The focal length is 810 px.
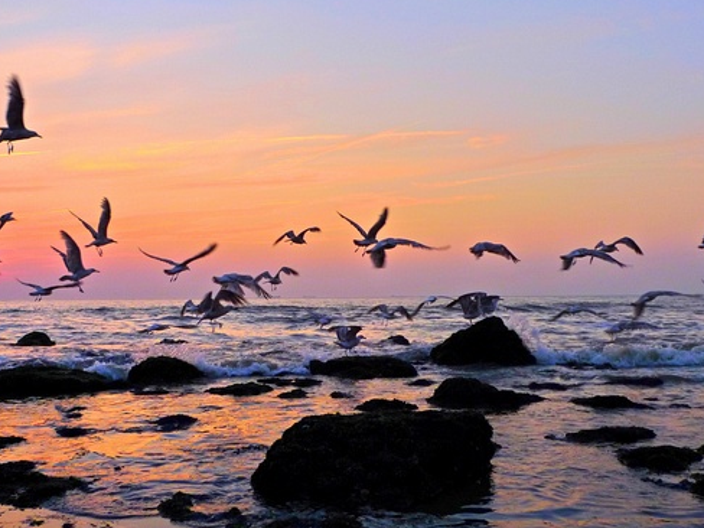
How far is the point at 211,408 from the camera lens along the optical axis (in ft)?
60.4

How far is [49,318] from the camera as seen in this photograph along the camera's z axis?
55.9 meters

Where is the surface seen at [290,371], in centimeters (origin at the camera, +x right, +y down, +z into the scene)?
(-203, 357, 2672)

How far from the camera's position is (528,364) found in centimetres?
2666

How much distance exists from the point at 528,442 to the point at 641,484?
10.2 feet

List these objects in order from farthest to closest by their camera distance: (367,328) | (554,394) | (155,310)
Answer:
(155,310) → (367,328) → (554,394)

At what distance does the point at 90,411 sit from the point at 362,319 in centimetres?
3322

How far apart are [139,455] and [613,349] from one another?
825 inches

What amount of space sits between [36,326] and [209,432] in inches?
1383

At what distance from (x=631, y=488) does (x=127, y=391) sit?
14662 mm

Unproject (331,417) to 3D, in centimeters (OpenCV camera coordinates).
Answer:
(-30, 223, 1164)

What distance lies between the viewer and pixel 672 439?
46.4 ft

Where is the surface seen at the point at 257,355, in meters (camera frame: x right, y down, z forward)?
(-3.60, 3.51, 30.77)

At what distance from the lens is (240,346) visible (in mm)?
34329

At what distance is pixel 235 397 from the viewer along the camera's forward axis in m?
20.2

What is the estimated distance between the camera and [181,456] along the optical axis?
43.4ft

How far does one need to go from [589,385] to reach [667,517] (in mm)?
12591

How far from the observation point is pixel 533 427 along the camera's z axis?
15.2m

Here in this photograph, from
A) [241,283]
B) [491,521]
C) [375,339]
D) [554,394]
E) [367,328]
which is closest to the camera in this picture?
[491,521]

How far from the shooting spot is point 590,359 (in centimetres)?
2841

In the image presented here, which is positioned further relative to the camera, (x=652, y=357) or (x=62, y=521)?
(x=652, y=357)

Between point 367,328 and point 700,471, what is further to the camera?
point 367,328

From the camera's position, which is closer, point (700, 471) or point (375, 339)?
point (700, 471)
